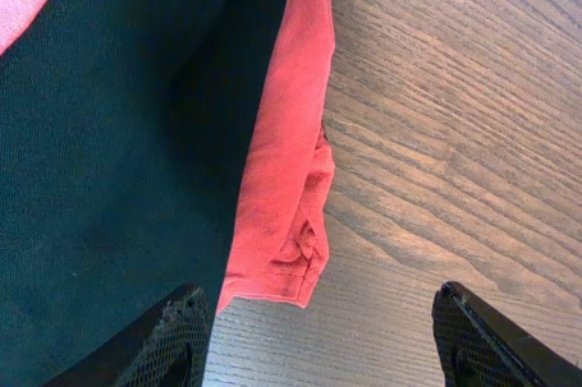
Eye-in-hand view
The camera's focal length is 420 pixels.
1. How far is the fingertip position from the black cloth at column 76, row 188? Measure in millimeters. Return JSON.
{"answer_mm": 129}
